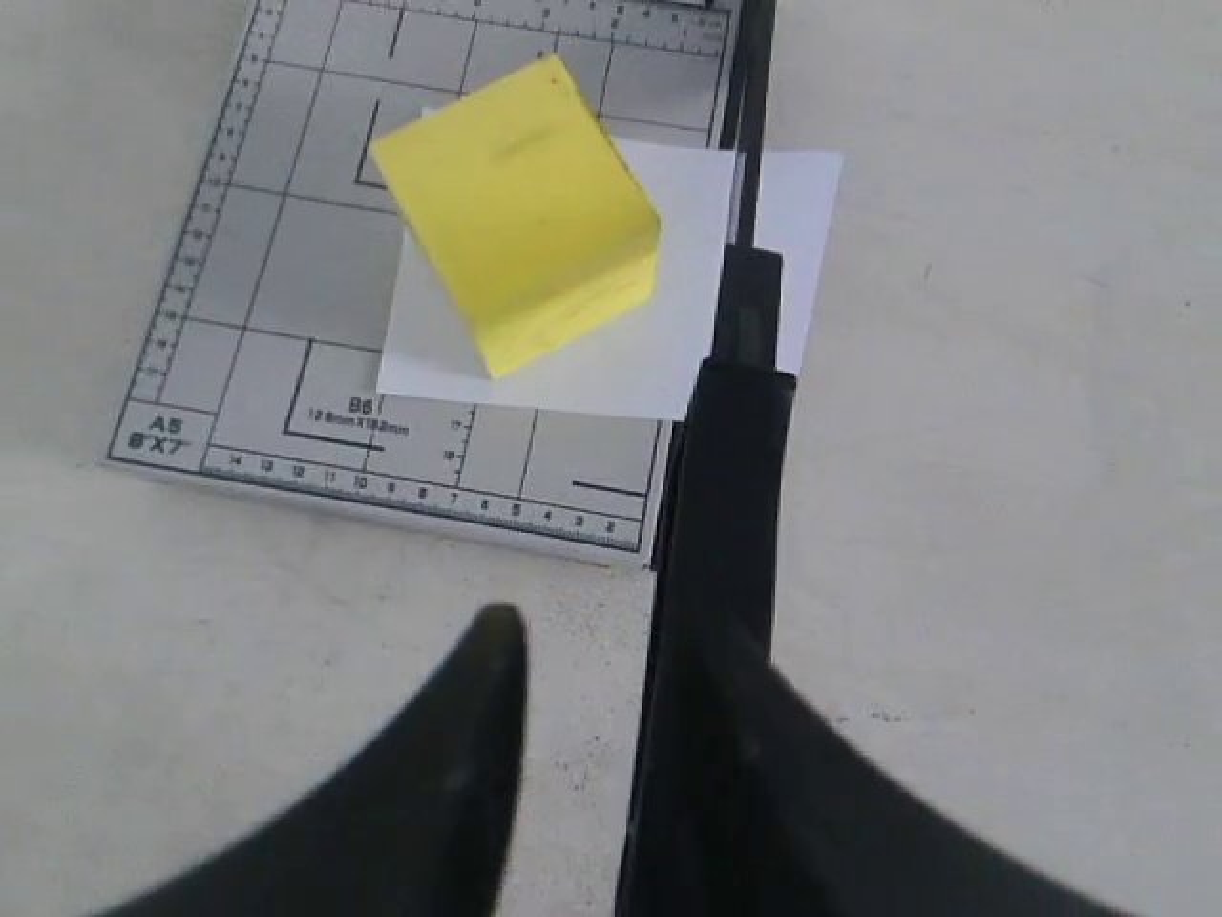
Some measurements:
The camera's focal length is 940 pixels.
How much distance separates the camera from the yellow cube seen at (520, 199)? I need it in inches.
Close to 10.1 inches.
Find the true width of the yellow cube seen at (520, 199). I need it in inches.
Close to 2.3 inches.
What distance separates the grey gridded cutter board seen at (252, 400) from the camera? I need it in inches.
The grey gridded cutter board seen at (252, 400) sits about 11.9 inches away.
